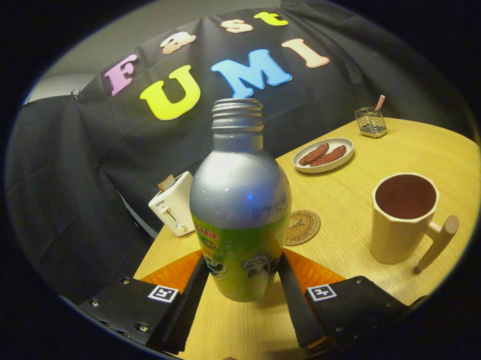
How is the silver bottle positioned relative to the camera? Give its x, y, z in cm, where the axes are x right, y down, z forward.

-0.2, 0.2, 8.0

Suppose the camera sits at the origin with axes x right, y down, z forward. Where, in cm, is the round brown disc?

11.9, 8.3, 29.9

